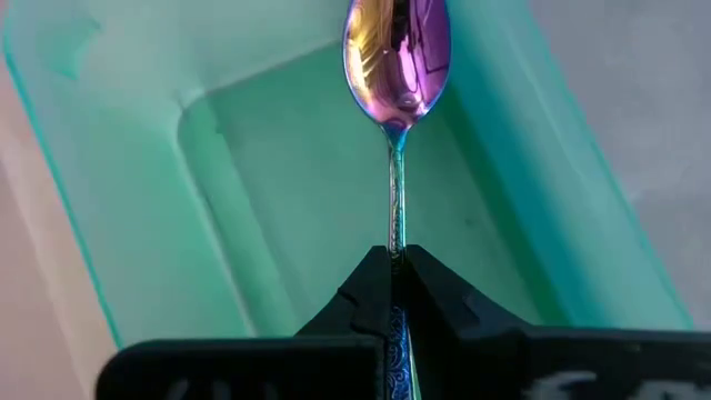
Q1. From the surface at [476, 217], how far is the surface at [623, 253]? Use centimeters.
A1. 6.5

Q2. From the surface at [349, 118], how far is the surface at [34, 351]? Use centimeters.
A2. 15.9

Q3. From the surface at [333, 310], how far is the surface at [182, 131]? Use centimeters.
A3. 12.5

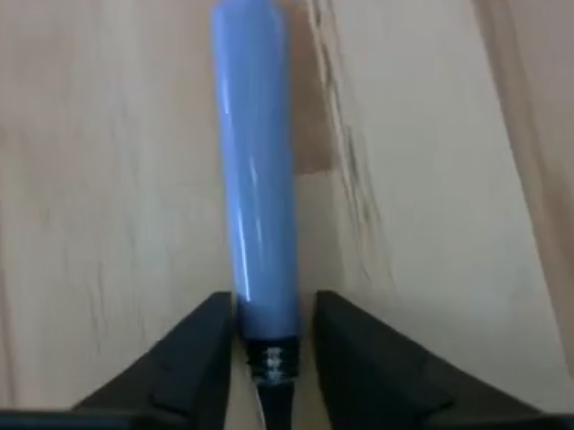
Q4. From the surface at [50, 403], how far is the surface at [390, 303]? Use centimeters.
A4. 7.5

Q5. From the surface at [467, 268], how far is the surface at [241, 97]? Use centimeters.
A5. 6.2

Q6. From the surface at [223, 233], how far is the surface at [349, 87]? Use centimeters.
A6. 4.6

